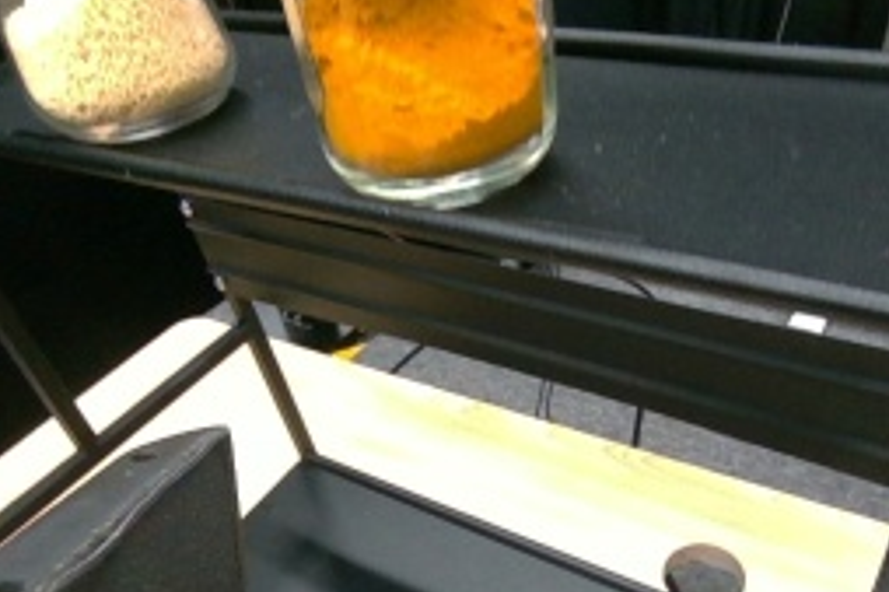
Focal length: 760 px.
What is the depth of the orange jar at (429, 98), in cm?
17.7
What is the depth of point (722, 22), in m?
2.053
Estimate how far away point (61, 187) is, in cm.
127.2
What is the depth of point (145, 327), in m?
1.490
